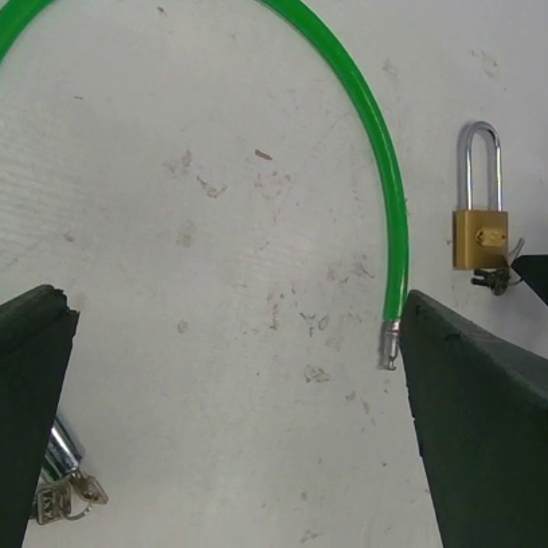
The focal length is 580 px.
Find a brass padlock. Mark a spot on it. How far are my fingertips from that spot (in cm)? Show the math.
Where the fingertips would meet: at (230, 298), depth: about 14.9 cm
Brass padlock: at (481, 238), depth: about 43.6 cm
Ahead = object depth - fingertip depth = 43.6 - 14.9 = 28.7 cm
Right of the fingertips: about 17.9 cm
Down from the fingertips: about -1.3 cm
Distance = sqrt(ahead^2 + right^2 + down^2) = sqrt(28.7^2 + 17.9^2 + (-1.3)^2) = 33.8 cm
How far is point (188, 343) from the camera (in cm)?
31.4
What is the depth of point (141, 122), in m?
0.30
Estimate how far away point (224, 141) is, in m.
0.33
